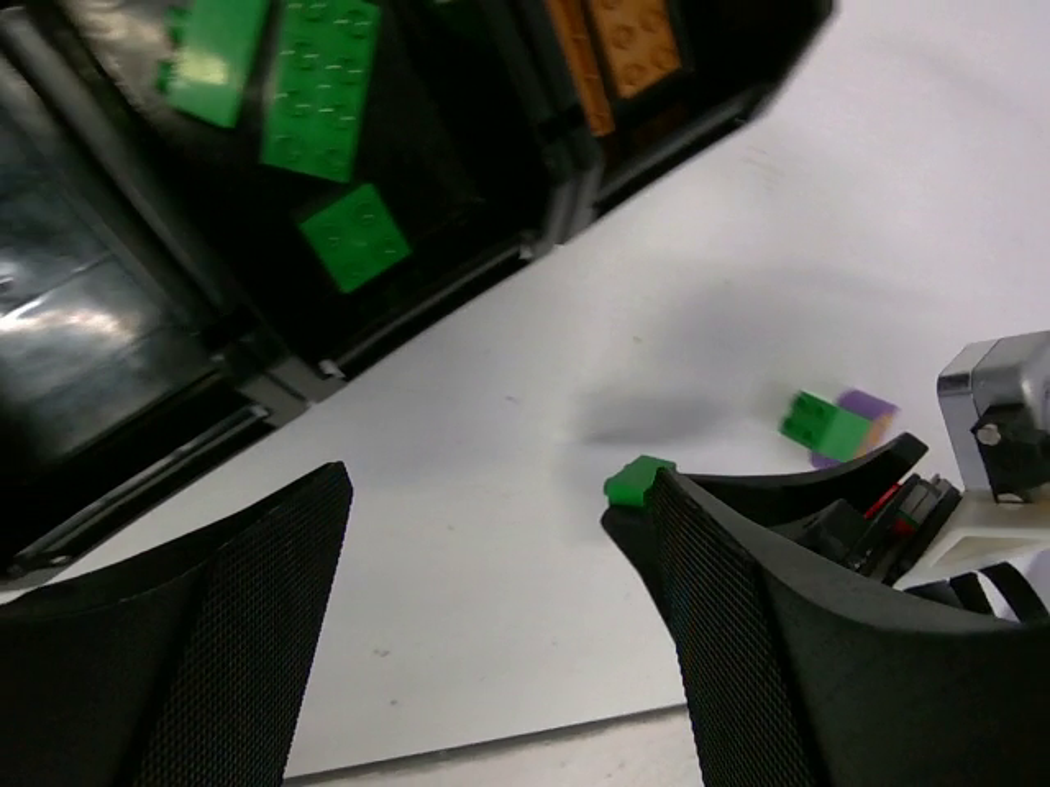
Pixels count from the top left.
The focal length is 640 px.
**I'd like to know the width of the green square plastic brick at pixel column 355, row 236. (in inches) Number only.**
1.2

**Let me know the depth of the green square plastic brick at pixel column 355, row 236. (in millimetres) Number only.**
246

